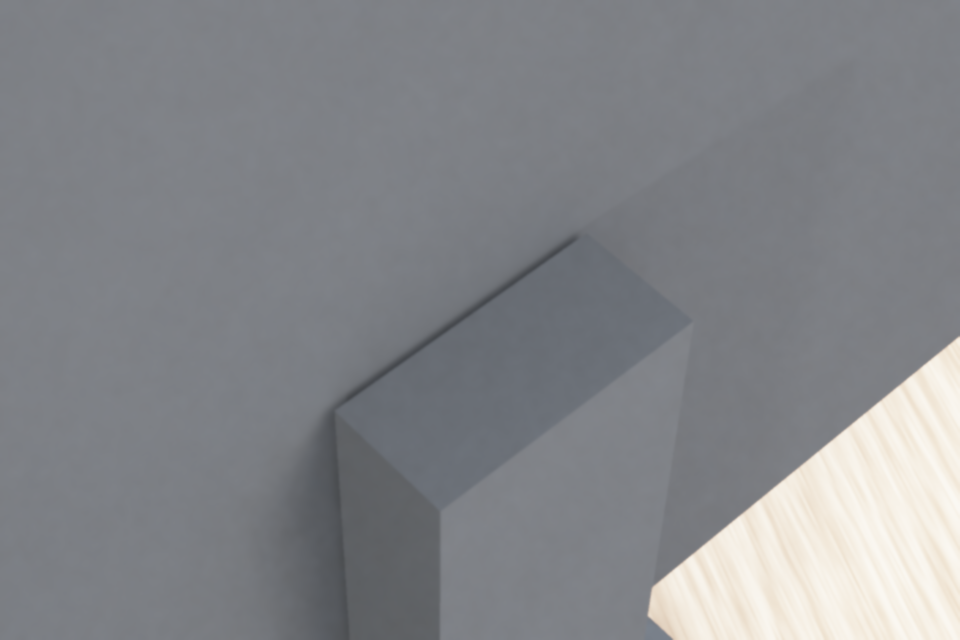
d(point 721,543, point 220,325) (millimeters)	373
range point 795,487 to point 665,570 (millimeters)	175
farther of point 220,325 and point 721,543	point 721,543
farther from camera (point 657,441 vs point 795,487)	point 795,487
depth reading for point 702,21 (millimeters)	342
